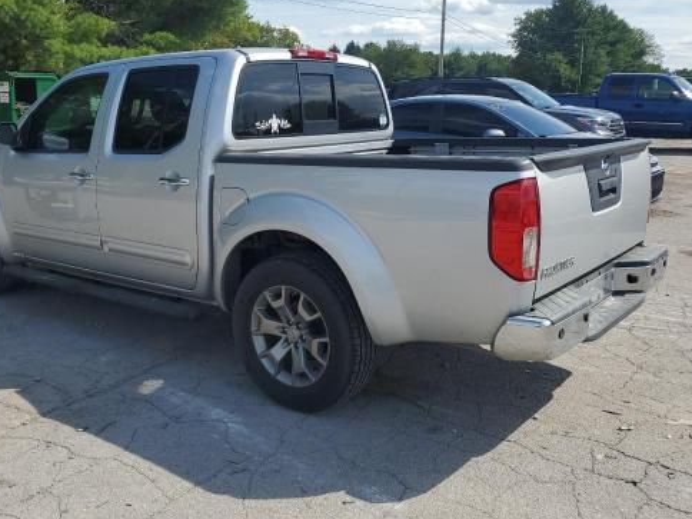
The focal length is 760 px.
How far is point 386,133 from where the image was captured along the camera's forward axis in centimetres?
573

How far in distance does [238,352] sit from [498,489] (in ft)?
6.04

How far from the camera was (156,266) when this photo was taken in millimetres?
4769

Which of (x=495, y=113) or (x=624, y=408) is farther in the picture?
(x=495, y=113)

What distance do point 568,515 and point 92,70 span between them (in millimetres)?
4054

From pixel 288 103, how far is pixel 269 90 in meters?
0.19

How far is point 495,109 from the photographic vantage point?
406 inches

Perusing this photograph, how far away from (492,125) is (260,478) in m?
7.67

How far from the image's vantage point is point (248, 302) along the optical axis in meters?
4.24

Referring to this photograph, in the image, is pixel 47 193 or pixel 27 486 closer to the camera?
pixel 27 486

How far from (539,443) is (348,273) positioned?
1277 mm

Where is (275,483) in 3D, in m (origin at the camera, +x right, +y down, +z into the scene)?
(-0.32, 1.01, 3.44)

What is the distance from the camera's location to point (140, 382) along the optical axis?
15.0ft

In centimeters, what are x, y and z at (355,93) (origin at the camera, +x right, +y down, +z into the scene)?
(6, -118, 541)

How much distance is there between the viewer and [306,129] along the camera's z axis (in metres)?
4.96

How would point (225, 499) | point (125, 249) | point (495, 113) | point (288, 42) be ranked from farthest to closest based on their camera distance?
point (288, 42) → point (495, 113) → point (125, 249) → point (225, 499)

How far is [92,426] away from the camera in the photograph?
13.0 ft

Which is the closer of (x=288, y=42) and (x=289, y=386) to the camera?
(x=289, y=386)

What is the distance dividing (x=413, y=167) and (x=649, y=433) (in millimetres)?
1848

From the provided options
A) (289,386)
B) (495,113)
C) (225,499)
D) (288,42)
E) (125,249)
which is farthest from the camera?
(288,42)

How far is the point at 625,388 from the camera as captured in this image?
179 inches

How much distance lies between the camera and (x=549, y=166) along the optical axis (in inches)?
138

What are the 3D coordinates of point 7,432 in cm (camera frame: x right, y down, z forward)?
(-176, 90, 389)
